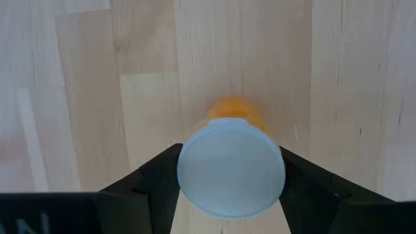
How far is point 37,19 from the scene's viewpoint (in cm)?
16.2

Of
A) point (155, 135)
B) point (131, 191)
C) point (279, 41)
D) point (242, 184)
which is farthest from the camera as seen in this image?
point (155, 135)

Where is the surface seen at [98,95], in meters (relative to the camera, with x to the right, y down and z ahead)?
(-0.088, -0.018, 0.166)

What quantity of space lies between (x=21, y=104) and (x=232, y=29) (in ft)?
0.605

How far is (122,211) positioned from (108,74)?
0.140 metres

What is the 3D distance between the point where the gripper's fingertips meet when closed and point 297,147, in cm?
6.8

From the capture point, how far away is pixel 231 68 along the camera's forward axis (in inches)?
5.87

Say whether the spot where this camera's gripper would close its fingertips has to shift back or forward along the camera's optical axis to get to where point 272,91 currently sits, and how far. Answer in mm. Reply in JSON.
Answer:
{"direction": "forward", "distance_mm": 39}

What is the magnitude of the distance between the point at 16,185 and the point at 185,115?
17.4cm

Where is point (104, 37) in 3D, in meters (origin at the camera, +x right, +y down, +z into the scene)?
(-0.079, -0.062, 0.157)

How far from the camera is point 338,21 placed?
136 millimetres

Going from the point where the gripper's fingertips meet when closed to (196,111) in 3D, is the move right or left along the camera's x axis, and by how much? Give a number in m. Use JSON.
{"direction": "left", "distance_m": 0.020}

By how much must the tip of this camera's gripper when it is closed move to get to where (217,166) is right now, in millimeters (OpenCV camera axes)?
(-7, 1, -23)

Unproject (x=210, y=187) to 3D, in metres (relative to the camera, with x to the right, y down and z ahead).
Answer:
(0.000, 0.029, 0.089)

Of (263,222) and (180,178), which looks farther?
(263,222)

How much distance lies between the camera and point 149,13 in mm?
150

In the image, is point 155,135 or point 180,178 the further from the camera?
point 155,135

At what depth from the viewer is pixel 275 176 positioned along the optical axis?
84mm

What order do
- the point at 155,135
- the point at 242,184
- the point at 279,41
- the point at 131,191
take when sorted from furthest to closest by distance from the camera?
the point at 155,135 > the point at 279,41 > the point at 242,184 > the point at 131,191

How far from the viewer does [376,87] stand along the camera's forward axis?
139 millimetres

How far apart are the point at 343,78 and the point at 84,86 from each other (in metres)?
0.192

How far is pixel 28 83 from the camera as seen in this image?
17.2 centimetres

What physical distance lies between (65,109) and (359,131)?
8.88 inches

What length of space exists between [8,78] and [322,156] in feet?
0.845

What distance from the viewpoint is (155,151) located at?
0.167 metres

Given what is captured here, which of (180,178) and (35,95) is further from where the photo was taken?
(35,95)

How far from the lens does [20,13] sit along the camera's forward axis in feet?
0.534
